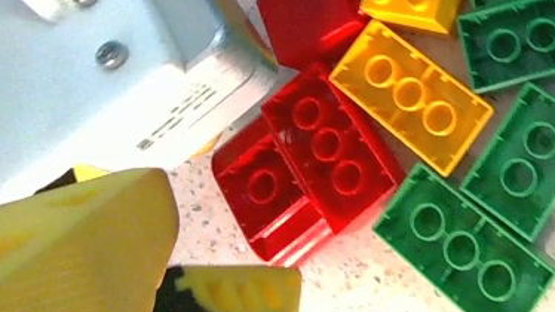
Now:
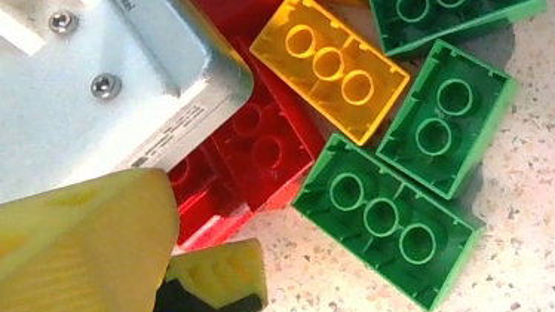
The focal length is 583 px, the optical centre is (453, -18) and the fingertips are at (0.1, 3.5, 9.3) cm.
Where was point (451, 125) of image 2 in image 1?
[537, 168]
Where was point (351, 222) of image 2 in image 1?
[427, 251]
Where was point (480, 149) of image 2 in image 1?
out of view
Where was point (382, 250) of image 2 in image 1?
[457, 281]
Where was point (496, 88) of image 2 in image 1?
out of view
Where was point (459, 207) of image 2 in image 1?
[535, 246]
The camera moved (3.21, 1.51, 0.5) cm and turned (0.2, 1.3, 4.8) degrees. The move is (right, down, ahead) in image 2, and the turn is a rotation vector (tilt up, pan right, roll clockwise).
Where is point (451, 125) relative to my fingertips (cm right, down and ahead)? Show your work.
In image 1: (537, 168)
Lens distortion: small
Corrected for the turn = (537, 168) rotated by (-0.2, -1.3, -4.8) degrees = (539, 163)
Shift in x = 539 − 451 = 88 px
Pixels from centre = 539 − 453 = 86 px
Depth = (focal length × move right − pixels from centre × move ahead) ÷ shift = (583 × 3.21 − 86 × 0.5) ÷ 88 = (1871.43 − 43) ÷ 88 = 1828.43 ÷ 88 = 20.8 cm
Right of the camera = (x − centre x) × depth ÷ focal length = (451 − 453) × 20.8 ÷ 583 = -0.1 cm
Down from the camera = (y − centre y) × depth ÷ focal length = (125 − (-18)) × 20.8 ÷ 583 = 5.1 cm
Offset = (right, down, depth) − fingertips = (-0.1, 5.1, 20.8) − (0.1, 3.5, 9.3) = (-0.2, 1.6, 11.5) cm
Would the fingertips close on that exact spot? no
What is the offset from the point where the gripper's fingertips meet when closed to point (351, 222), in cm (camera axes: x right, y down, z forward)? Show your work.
In image 1: (427, 251)
Lens distortion: small
Corrected for the turn = (427, 251) rotated by (-0.2, -1.3, -4.8) degrees = (436, 255)
Shift in x = 436 − 351 = 85 px
Pixels from centre = 436 − 453 = -17 px
Depth = (focal length × move right − pixels from centre × move ahead) ÷ shift = (583 × 3.21 − (-17) × 0.5) ÷ 85 = (1871.43 − (-8.5)) ÷ 85 = 1879.93 ÷ 85 = 22.1 cm
Right of the camera = (x − centre x) × depth ÷ focal length = (351 − 453) × 22.1 ÷ 583 = -3.9 cm
Down from the camera = (y − centre y) × depth ÷ focal length = (222 − (-18)) × 22.1 ÷ 583 = 9.1 cm
Offset = (right, down, depth) − fingertips = (-3.9, 9.1, 22.1) − (0.1, 3.5, 9.3) = (-4.0, 5.6, 12.8) cm
Would the fingertips close on that exact spot? no
